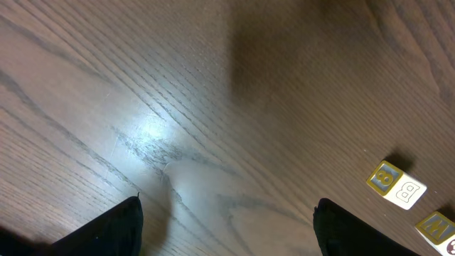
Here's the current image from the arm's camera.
how wide the cube at (399, 188) is? Answer in a sentence.
Answer:
The cube at (399, 188) measures 1.1 inches across.
